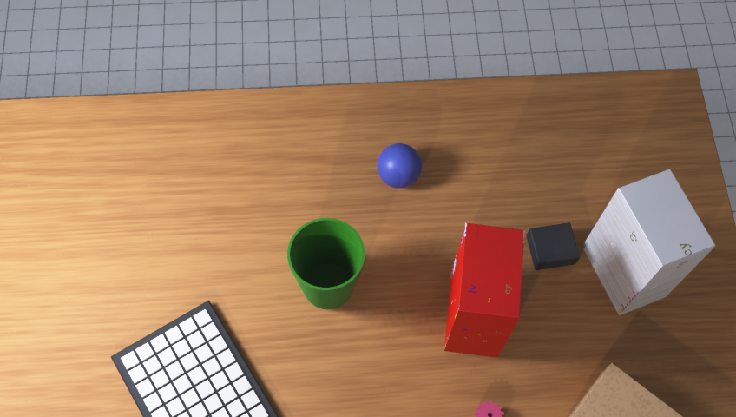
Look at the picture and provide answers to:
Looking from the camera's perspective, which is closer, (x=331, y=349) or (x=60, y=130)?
(x=331, y=349)

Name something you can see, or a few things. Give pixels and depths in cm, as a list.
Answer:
- block [552,246]: 112.7 cm
- box [647,241]: 97.8 cm

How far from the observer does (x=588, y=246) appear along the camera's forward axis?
1.136 m

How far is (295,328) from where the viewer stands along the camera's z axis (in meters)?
1.104

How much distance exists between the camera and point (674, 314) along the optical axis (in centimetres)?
112.1

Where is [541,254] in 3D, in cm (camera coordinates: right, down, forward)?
(21.0, 5.6, 112.2)

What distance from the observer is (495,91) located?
124.6 centimetres

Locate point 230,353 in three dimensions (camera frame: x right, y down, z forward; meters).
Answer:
(-0.160, 0.168, 1.073)

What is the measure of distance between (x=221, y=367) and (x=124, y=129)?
13.99 inches

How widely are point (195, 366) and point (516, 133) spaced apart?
509mm

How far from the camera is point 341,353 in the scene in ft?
3.587

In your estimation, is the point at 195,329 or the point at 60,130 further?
the point at 60,130

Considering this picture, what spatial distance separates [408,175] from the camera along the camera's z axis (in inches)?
44.97

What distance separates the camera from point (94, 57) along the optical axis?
204.9 cm

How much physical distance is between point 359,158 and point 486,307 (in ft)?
1.063

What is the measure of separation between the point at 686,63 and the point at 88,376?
153.2 cm

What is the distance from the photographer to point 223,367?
1.069 metres

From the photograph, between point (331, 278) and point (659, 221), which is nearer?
point (659, 221)
